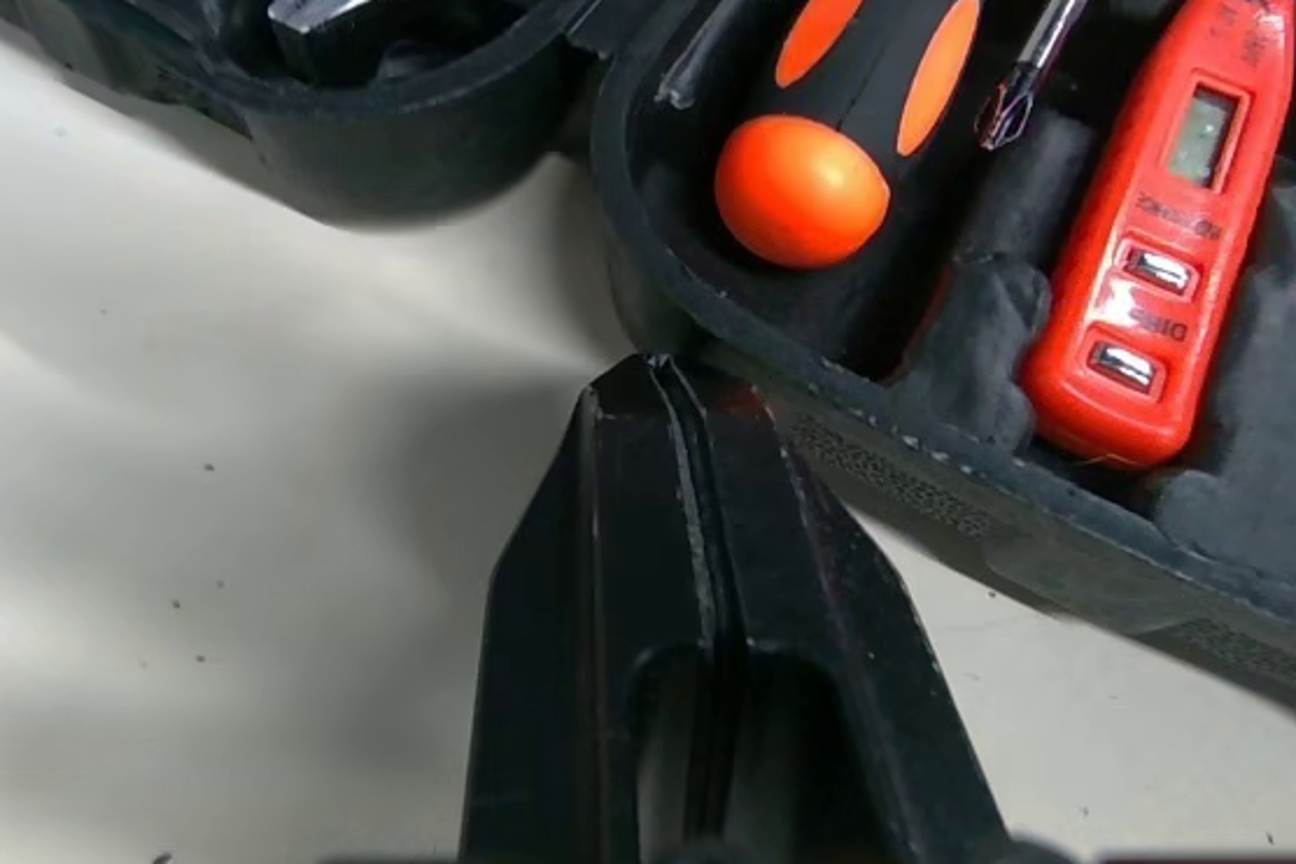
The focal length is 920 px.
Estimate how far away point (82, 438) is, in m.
0.109
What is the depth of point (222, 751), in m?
0.095
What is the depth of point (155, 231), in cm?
12.1
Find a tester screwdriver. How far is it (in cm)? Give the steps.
Position in the image: (1173, 199)
Endpoints: (1110, 139), (1266, 193)
Size in pixels = √((1266 − 1110)² + (193 − 139)²) = 165 px
True size ≈ 1.8 cm
Depth = focal length × true size ÷ size in pixels = 920 × 1.8 ÷ 165 = 10.0 cm
